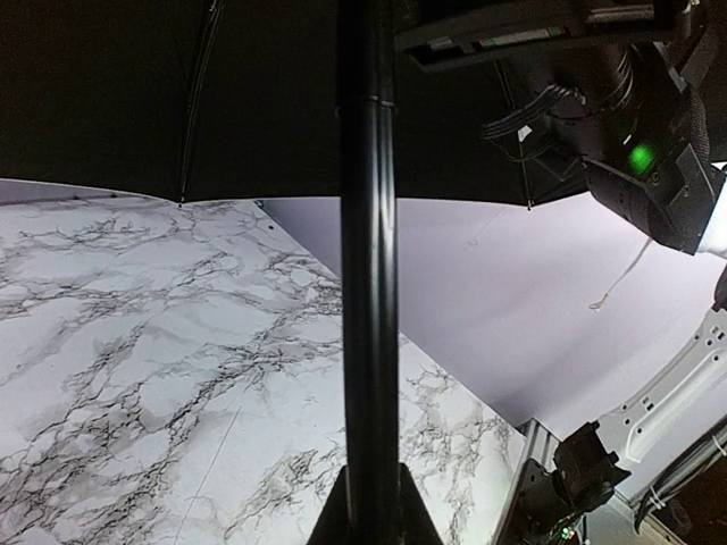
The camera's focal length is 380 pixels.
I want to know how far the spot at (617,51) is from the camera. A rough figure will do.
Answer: 11 centimetres.
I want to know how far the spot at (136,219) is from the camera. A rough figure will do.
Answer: 50 centimetres.
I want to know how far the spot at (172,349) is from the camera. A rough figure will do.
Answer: 36 centimetres.
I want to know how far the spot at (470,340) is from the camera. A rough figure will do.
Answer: 64 centimetres.
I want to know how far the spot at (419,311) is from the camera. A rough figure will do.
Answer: 67 centimetres.
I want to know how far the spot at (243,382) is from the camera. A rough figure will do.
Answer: 38 centimetres.
